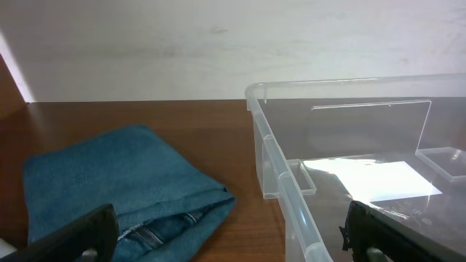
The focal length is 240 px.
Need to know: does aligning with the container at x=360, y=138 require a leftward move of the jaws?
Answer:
Nope
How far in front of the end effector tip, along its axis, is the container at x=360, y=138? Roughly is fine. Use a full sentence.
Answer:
Along the gripper's pointing direction, the container at x=360, y=138 lies ahead of the fingertips by 10 in.
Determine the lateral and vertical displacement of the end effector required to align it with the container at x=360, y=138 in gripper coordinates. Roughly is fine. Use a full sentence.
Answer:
The sideways and vertical offset from the gripper's axis to the container at x=360, y=138 is 8 in to the right and 4 in down.
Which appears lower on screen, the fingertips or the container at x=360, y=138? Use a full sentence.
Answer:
In the image, the fingertips appear lower than the container at x=360, y=138.
